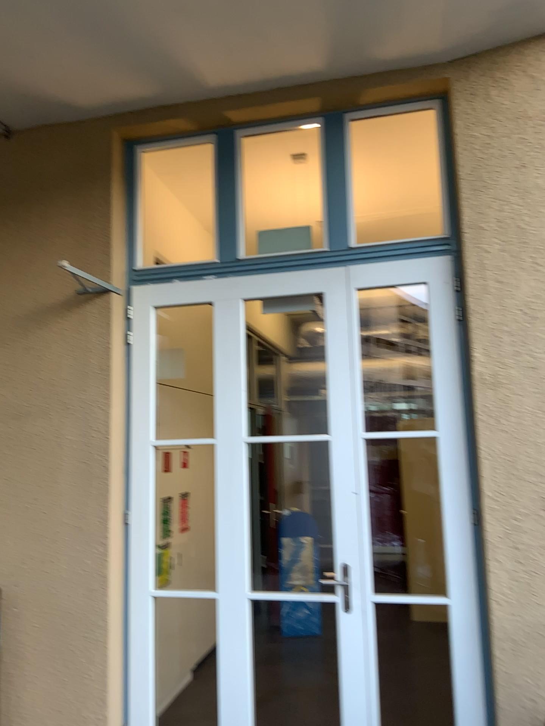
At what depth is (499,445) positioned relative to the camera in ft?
9.04

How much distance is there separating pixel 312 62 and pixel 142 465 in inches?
88.3

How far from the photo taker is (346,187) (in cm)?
334

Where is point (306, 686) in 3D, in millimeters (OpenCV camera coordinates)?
(243, 2284, 4164)

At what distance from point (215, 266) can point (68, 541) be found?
1681 millimetres

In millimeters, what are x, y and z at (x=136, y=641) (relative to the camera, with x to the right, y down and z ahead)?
(-697, 1476, 3117)

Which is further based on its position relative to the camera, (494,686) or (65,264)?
(65,264)

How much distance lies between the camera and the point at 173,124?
133 inches

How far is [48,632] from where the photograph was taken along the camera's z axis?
315cm

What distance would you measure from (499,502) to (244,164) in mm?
2632

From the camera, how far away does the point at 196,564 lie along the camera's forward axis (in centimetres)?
472

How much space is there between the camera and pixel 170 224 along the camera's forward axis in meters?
4.27

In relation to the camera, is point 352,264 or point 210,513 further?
point 210,513

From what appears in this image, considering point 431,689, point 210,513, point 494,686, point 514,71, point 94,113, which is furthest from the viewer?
point 210,513

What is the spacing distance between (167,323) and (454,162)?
83.8 inches

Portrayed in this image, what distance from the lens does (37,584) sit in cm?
320

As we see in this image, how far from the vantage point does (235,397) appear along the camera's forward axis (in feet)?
10.5

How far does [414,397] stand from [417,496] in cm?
49

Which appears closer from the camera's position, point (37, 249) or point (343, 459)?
point (343, 459)

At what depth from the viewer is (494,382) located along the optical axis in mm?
2805

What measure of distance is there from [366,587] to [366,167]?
2659 mm

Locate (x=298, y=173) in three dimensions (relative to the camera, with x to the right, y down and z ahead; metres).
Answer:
(0.19, -1.28, 4.26)

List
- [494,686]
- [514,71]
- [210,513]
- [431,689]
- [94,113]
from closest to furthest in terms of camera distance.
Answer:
[494,686] → [514,71] → [94,113] → [431,689] → [210,513]
